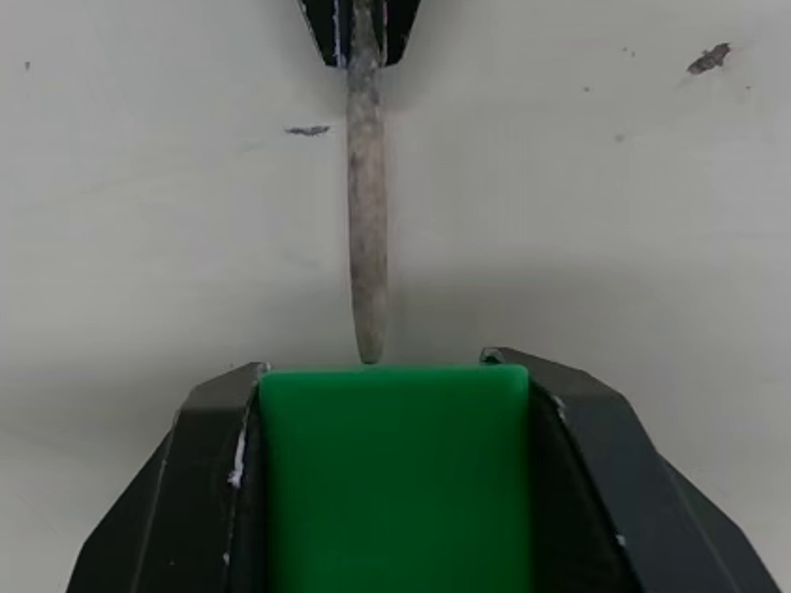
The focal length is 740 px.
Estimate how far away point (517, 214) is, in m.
0.103
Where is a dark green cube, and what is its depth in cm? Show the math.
Pixel: (399, 511)
Opposite edges: (268, 510), (528, 504)
Span in the image = sqrt((528 - 268)**2 + (510 - 504)**2) = 260 px
True span ~ 2.7 cm
Distance = focal length * true span / span in the image = 740 * 2.7 / 260 = 7.7 cm
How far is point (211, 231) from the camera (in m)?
0.104
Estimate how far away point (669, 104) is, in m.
0.106
